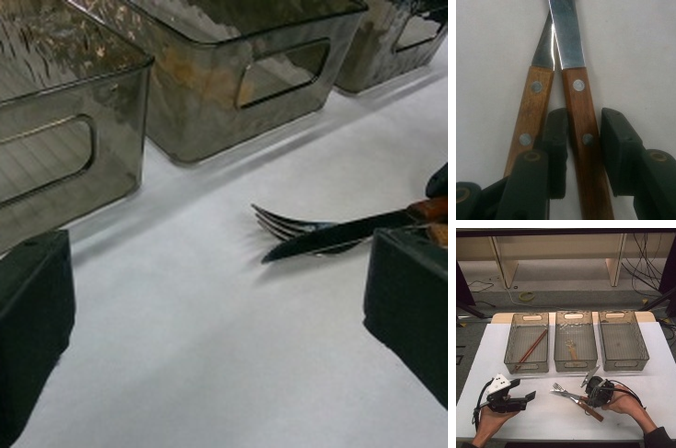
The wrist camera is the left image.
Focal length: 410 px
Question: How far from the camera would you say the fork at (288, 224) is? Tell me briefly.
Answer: Roughly 8.8 in.

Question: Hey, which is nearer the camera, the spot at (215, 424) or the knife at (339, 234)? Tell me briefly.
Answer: The spot at (215, 424) is the nearer one.

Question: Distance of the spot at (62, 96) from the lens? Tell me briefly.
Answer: Somewhere near 5.8 in.

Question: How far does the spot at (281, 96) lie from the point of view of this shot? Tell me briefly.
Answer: The depth is 10.5 in.

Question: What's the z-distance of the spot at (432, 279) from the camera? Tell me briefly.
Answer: It's 3.2 in away.

